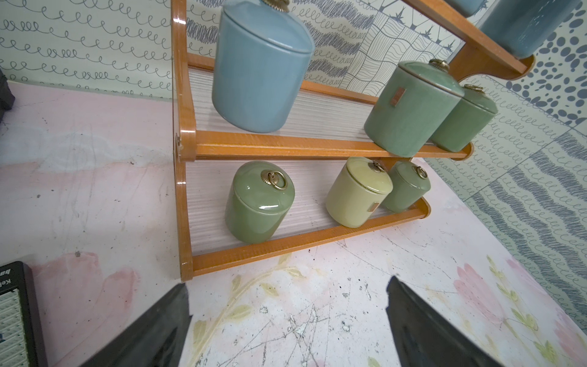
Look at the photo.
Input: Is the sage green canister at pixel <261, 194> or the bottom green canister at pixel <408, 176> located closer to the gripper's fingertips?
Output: sage green canister
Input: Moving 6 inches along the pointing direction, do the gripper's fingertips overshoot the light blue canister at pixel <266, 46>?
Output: Yes
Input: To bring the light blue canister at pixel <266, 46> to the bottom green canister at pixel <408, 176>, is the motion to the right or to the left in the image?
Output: right
